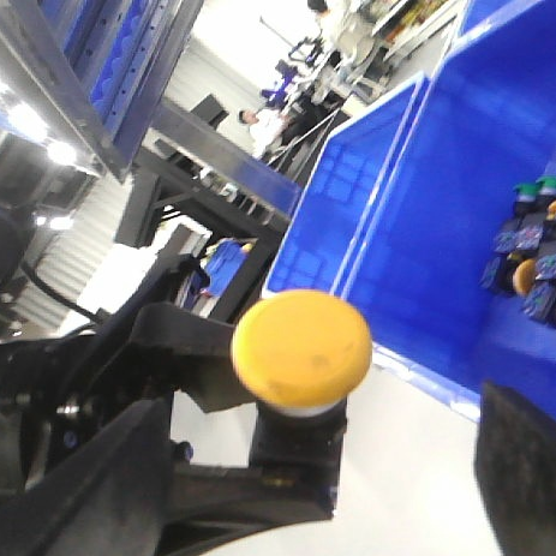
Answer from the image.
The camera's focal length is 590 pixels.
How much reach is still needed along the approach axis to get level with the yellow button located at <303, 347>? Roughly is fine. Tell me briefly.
4 centimetres.
